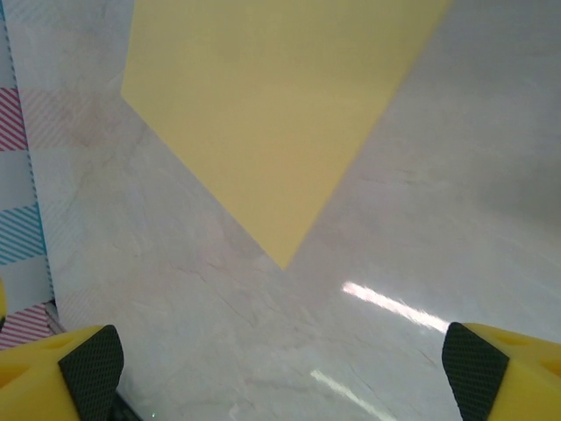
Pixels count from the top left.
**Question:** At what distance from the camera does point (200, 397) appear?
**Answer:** The range from the camera to point (200, 397) is 296 mm.

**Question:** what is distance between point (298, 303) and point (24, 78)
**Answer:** Point (298, 303) and point (24, 78) are 446 mm apart.

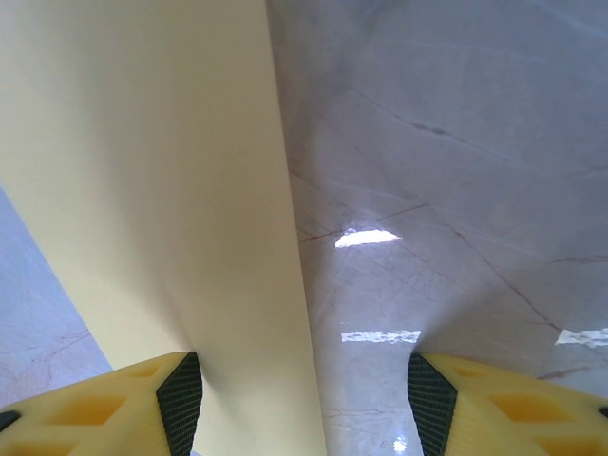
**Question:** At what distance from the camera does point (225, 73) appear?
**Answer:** The range from the camera to point (225, 73) is 64 mm.

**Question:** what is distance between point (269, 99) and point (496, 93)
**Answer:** Point (269, 99) and point (496, 93) are 36 mm apart.

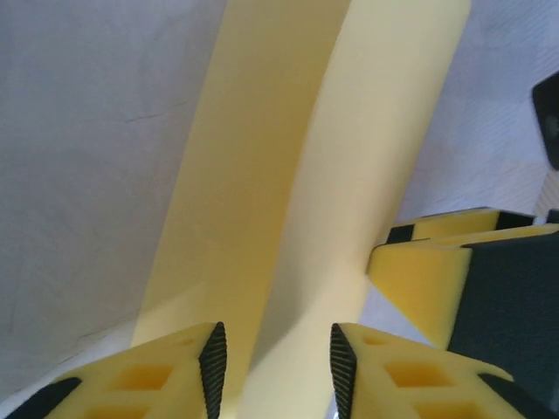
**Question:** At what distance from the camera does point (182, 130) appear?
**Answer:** The range from the camera to point (182, 130) is 90 mm.

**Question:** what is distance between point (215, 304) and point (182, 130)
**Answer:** Point (215, 304) and point (182, 130) are 47 mm apart.

